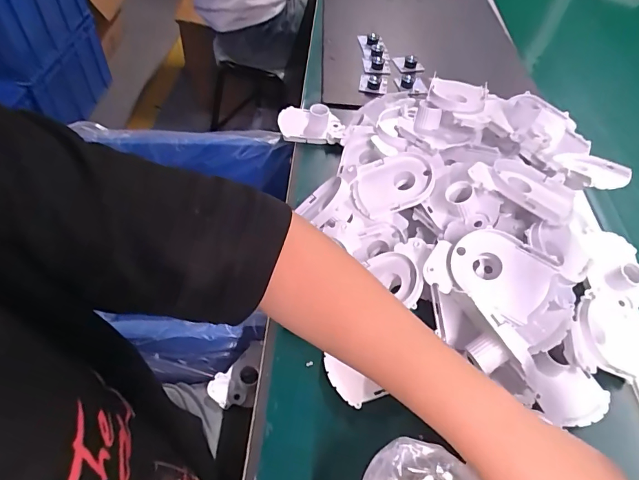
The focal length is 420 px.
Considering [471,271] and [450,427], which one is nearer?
[450,427]

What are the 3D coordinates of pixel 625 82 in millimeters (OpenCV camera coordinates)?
(900, -463, 1242)

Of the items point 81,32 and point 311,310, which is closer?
point 311,310

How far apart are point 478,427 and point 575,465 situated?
5.1 centimetres

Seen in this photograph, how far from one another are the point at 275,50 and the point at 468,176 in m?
0.897

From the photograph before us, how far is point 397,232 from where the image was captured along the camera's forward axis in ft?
1.466

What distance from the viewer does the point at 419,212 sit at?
0.446m

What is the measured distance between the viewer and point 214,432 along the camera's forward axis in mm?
499

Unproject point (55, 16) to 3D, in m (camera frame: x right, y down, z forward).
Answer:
(-0.808, -0.684, 1.293)

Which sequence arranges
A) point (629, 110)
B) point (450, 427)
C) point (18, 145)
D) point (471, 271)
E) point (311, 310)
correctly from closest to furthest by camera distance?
1. point (18, 145)
2. point (450, 427)
3. point (311, 310)
4. point (471, 271)
5. point (629, 110)

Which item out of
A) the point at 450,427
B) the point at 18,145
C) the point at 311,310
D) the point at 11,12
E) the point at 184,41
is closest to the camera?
the point at 18,145

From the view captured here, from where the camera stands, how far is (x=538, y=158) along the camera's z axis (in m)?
0.500

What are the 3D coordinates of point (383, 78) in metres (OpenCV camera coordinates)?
(0.104, -0.262, 0.686)

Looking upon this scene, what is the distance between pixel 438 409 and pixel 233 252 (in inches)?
6.27

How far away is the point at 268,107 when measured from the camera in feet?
5.468

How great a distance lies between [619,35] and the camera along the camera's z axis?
115.3 centimetres

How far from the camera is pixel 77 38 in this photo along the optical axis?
1.420 metres

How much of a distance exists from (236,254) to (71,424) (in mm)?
126

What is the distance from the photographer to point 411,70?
2.310 feet

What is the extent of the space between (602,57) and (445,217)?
3.847ft

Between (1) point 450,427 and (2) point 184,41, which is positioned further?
(2) point 184,41

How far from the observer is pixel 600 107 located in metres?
1.325

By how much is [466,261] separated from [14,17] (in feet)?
4.547
